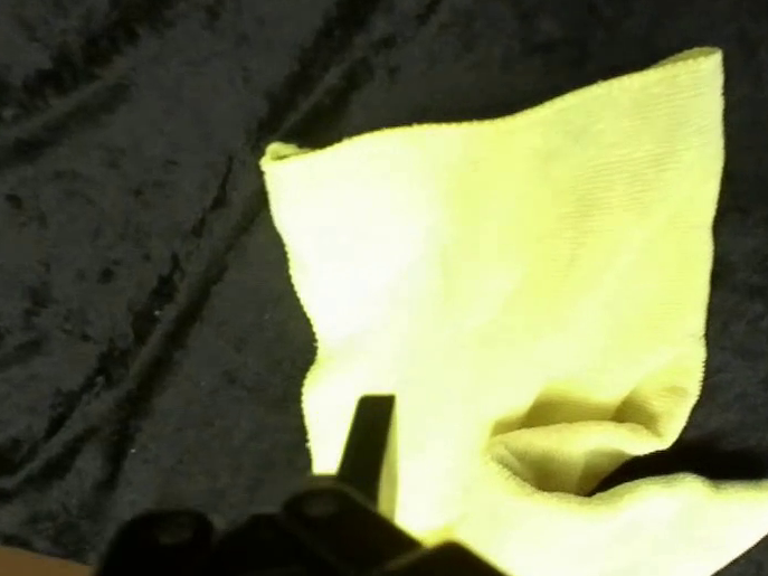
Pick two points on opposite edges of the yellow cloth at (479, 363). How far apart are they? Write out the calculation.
Actual size ~ 14.2 cm
Endpoints: (301, 398), (704, 321)
Size in pixels = sqrt((704 - 301)**2 + (398 - 321)**2) = 410 px
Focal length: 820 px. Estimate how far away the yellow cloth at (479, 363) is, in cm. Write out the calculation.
Distance from the camera = focal length * actual size / size in pixels = 820 * 14.2 / 410 = 28.4 cm
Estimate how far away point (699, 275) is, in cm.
27.2
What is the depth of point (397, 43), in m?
0.251
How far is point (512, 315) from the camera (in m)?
0.279
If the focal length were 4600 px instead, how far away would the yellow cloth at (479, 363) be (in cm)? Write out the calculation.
Distance from the camera = focal length * actual size / size in pixels = 4600 * 14.2 / 410 = 159.3 cm
